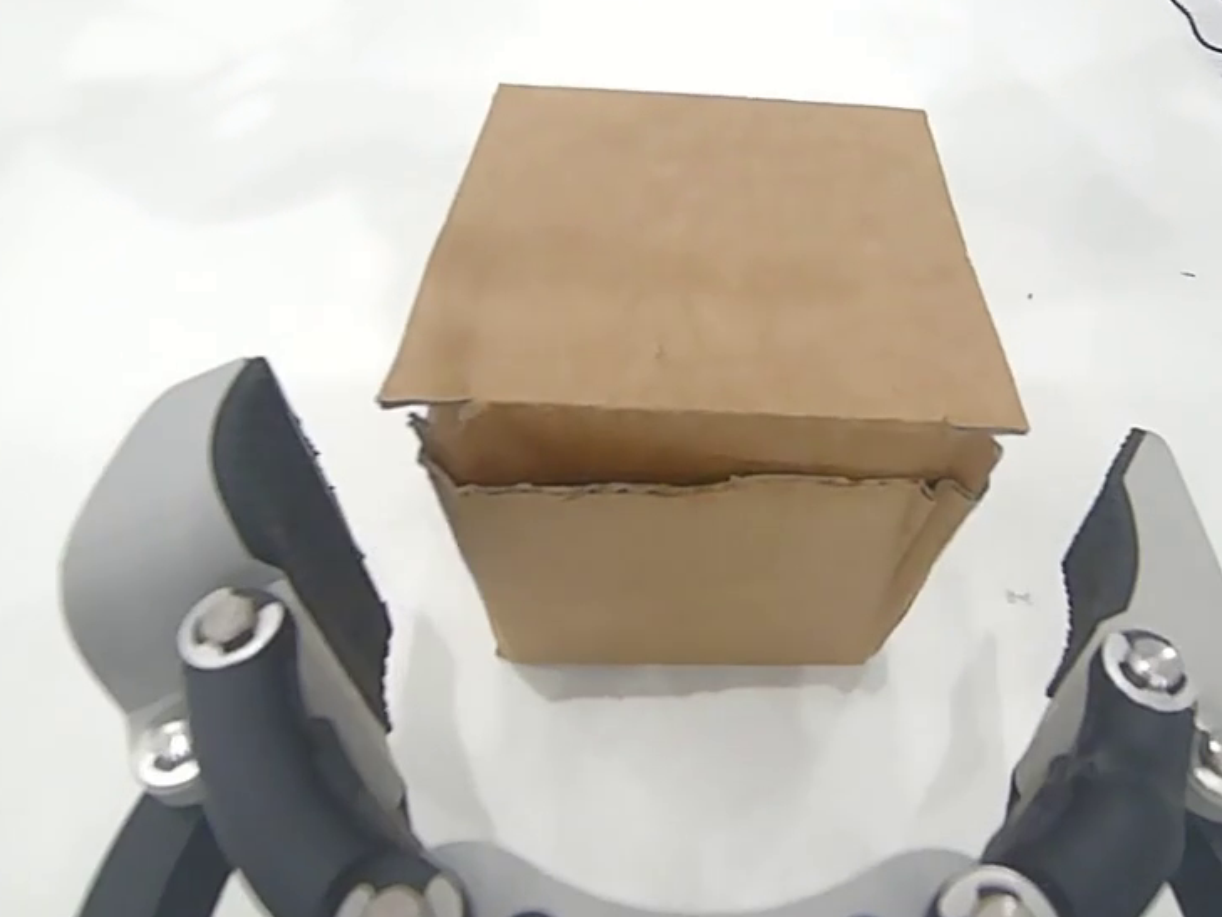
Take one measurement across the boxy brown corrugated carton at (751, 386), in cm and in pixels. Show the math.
Real size ~ 7.8 cm
Endpoints: (393, 366), (1018, 402)
Apparent size = sqrt((1018 - 393)**2 + (402 - 366)**2) = 626 px
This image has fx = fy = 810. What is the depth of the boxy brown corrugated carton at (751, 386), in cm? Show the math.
Depth = focal length * real size / apparent size = 810 * 7.8 / 626 = 10.1 cm
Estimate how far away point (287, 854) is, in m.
0.066
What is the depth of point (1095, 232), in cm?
24.9
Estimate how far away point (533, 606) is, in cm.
14.2
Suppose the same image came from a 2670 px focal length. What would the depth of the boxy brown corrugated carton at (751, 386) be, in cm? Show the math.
Depth = focal length * real size / apparent size = 2670 * 7.8 / 626 = 33.3 cm
